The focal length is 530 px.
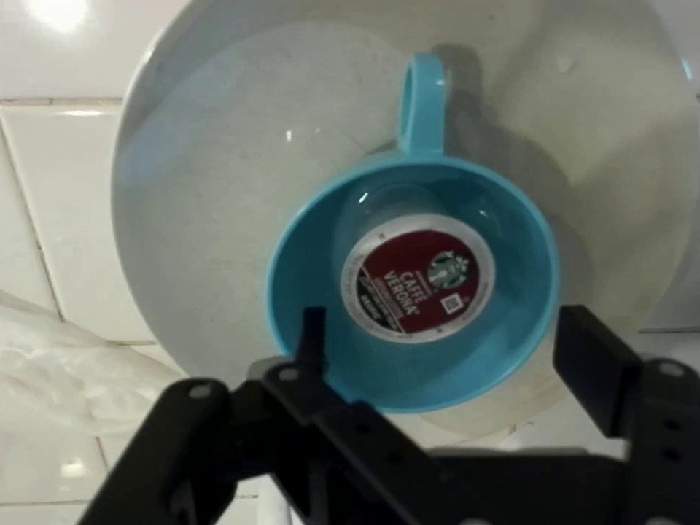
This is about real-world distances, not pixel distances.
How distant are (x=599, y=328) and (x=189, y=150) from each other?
0.483ft

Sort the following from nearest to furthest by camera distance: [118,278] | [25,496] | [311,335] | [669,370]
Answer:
[669,370], [311,335], [118,278], [25,496]

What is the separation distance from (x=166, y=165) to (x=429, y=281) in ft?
0.34

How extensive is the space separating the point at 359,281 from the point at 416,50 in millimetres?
85

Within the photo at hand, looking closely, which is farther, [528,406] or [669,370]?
[528,406]

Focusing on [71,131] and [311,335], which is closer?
[311,335]

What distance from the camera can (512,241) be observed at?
0.596ft

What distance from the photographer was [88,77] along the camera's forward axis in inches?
7.78

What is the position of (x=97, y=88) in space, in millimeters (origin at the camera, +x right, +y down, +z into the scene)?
(-94, -65, 200)

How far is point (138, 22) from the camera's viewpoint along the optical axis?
0.19 m

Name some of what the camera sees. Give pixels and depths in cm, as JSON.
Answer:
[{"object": "white plate", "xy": [202, 219], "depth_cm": 21.2}, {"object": "light-blue cup", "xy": [413, 386], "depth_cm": 19.3}]

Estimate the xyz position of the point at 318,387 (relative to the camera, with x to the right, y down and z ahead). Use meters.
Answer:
(-0.007, 0.027, 0.114)

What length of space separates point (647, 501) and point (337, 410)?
50 mm

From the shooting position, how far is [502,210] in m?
0.18

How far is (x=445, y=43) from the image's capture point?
0.19m

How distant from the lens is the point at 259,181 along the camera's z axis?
0.688 ft

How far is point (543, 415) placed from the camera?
290mm

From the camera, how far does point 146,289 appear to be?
21.0cm
